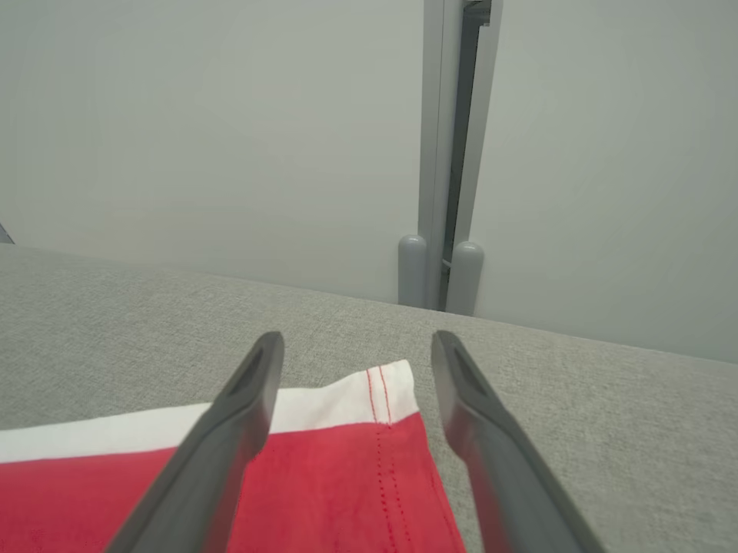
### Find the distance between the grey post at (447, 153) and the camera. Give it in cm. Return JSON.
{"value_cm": 45.4}

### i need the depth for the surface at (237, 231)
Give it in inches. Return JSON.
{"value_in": 24.5}

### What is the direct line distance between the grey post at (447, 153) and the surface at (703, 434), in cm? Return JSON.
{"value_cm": 37.0}

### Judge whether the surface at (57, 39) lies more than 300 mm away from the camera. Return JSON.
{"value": true}

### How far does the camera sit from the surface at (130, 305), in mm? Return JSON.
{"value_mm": 242}

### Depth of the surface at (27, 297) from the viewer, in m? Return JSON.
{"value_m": 0.255}

